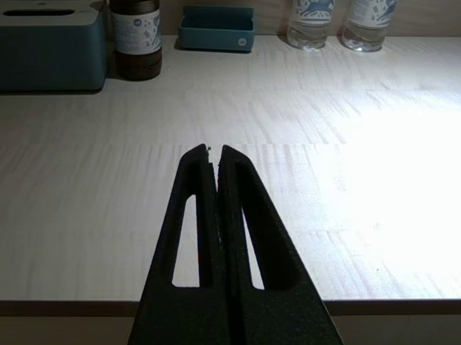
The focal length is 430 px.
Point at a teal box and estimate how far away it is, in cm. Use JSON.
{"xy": [33, 39], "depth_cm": 50.9}
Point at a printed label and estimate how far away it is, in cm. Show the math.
Position in the image: (135, 26)
Edges: (114, 34), (159, 31)
Apparent span = sqrt((159 - 114)**2 + (34 - 31)**2) = 45 px
Physical span ~ 5.8 cm
Distance = focal length * physical span / apparent span = 430 * 5.8 / 45 = 55.4 cm
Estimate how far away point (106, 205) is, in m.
0.391
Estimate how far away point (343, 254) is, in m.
0.347
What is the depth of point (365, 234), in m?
0.365
